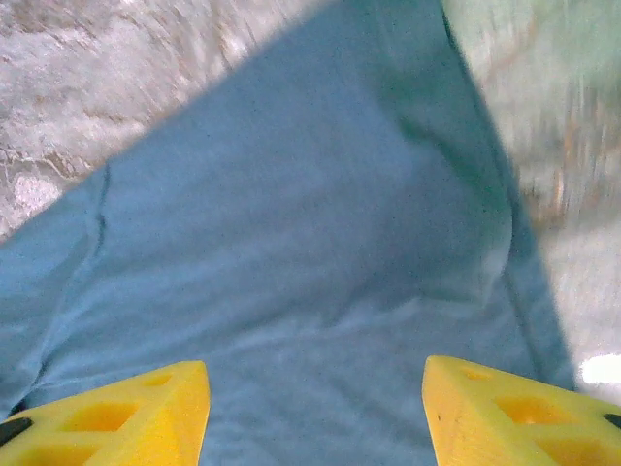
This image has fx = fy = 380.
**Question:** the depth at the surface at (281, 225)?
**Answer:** 0.192 meters or so.

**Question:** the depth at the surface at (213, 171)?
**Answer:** 0.203 meters or so.

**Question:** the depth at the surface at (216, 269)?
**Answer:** 0.217 meters or so.

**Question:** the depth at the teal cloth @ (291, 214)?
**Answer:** 0.188 meters or so.

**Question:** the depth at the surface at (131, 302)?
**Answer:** 0.256 meters or so.

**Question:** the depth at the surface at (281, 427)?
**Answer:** 0.225 meters or so.

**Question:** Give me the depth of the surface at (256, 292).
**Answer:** Roughly 0.209 meters.

